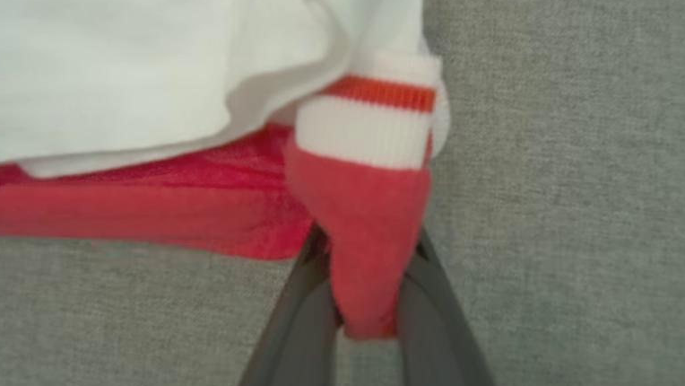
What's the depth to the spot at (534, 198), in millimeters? approx. 122 mm
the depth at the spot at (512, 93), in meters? approx. 0.126 m
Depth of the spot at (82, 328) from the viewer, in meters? approx. 0.136 m
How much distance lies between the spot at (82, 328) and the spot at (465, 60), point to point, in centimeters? approx. 14.0 cm
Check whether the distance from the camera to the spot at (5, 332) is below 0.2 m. yep
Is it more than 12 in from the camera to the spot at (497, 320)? nope
